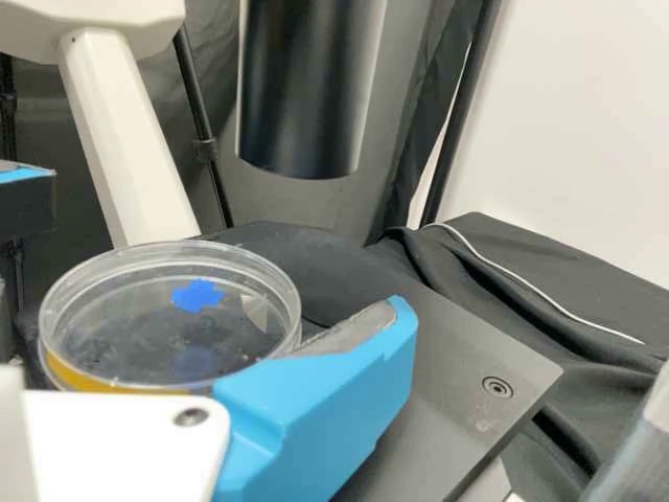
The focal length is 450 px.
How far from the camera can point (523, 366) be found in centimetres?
20.5

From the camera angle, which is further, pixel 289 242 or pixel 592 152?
pixel 592 152

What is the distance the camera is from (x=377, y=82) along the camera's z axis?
0.81 m

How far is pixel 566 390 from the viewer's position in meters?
0.44

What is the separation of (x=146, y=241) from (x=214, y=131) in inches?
24.06

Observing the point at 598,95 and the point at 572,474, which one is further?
the point at 598,95

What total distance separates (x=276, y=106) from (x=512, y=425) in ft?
0.47

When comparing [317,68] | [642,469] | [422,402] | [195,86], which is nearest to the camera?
[642,469]

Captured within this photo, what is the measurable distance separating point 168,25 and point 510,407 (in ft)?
1.02

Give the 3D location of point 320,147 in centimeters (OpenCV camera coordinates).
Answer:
(-0.6, -3.4, 15.0)

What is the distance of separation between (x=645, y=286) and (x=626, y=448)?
0.70 meters

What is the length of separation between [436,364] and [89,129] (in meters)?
0.24

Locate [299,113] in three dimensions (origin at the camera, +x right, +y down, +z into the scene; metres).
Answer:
(-0.012, -0.043, 0.144)

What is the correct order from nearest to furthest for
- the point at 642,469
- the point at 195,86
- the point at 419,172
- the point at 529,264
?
the point at 642,469
the point at 195,86
the point at 529,264
the point at 419,172

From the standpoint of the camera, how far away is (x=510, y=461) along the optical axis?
0.37 m

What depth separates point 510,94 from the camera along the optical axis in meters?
0.81

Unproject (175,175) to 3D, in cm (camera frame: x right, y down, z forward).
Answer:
(-10.4, -4.8, 29.0)

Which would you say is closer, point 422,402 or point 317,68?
point 317,68

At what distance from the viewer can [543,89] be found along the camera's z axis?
76.8 centimetres

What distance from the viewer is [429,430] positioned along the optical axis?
0.546ft

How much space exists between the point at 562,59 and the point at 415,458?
2.528 feet

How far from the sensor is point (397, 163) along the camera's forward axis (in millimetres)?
936

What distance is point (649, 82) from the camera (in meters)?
0.66
